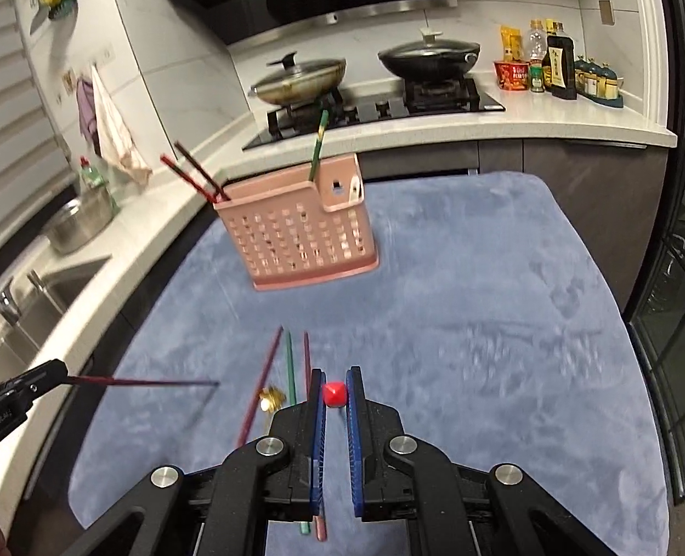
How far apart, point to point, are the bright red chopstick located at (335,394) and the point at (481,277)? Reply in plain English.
34.3cm
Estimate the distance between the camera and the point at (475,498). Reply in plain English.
It's 6.0cm away.
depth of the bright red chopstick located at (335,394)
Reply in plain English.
Its depth is about 11.2cm.
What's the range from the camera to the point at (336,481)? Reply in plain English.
It's about 26.0cm away.
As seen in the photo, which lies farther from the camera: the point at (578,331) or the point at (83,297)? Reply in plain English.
It would be the point at (83,297).
